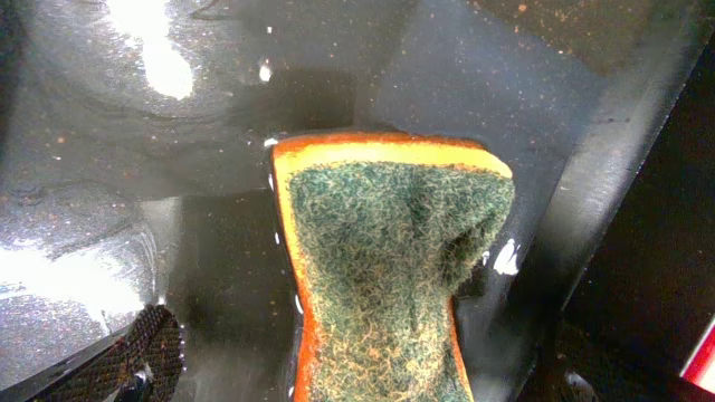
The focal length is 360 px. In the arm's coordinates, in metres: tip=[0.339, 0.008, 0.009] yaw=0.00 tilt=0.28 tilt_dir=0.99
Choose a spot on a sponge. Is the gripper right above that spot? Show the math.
Sponge: pixel (396, 199)
Going straight down, the gripper lands at: (355, 330)
Offset right in the picture ≈ 0.007 m
Offset up in the picture ≈ 0.037 m
Picture right, in the arm's axes = (cos(yaw), sin(yaw)) = (cos(0.00), sin(0.00)) = (1.000, 0.000)
Picture up, in the arm's axes = (-sin(yaw), cos(yaw)) = (0.000, 1.000)
Move = offset right × picture right + offset up × picture up = 0.007 × (1.000, 0.000) + 0.037 × (0.000, 1.000) = (0.007, 0.037) m
Target = tip + move = (0.339, 0.008) + (0.007, 0.037) = (0.346, 0.045) m
Length of the move = √(0.007² + 0.037²) = 0.038 m
Lined up (within 0.02 m)? 0.038 ≥ 0.02, so no
